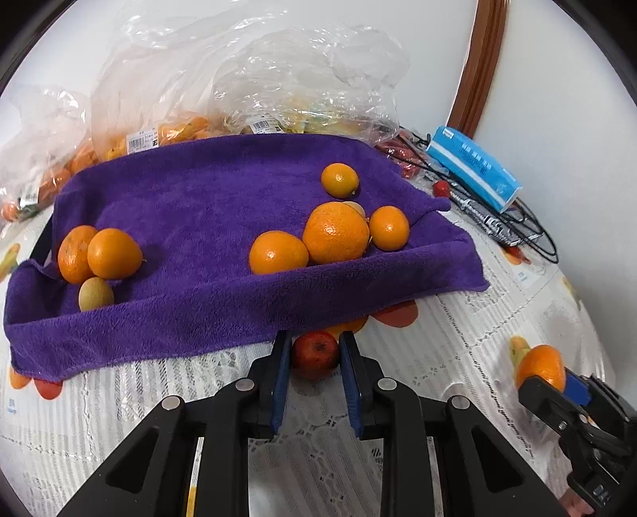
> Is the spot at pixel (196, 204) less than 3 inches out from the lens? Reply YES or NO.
NO
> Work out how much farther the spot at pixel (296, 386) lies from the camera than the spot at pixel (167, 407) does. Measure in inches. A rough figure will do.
Along the viewing axis, the spot at pixel (296, 386) lies beyond the spot at pixel (167, 407) by 2 inches.
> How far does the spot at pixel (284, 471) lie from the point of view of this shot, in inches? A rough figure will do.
The spot at pixel (284, 471) sits 3 inches from the camera.
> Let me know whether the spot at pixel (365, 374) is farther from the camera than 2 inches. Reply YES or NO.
YES
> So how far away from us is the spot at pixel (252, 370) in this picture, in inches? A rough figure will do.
The distance between the lens and the spot at pixel (252, 370) is 3 inches.
